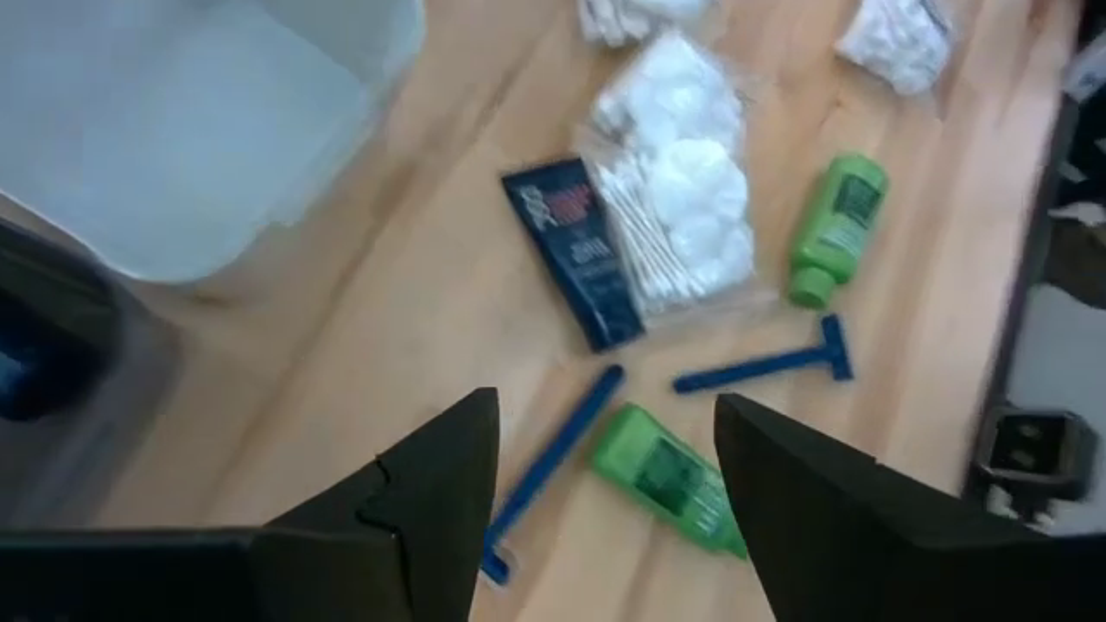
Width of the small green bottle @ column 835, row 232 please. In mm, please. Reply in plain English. Probably around 35mm.
